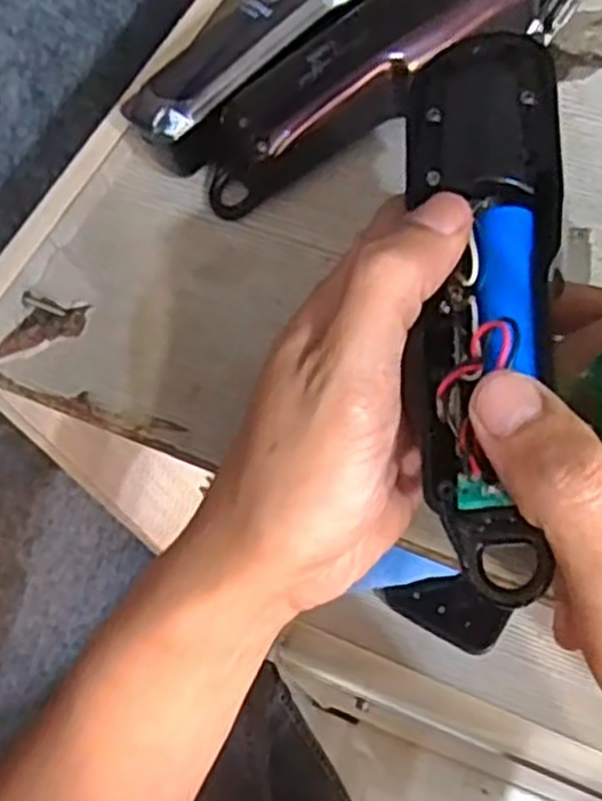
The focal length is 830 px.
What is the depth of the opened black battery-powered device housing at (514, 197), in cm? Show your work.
Opposite edges: (493, 32), (486, 598)
True size ≈ 15.9 cm
Size in pixels = √((493 - 486)² + (598 - 32)²) = 566 px
Distance = focal length × true size / size in pixels = 830 × 15.9 / 566 = 23.3 cm
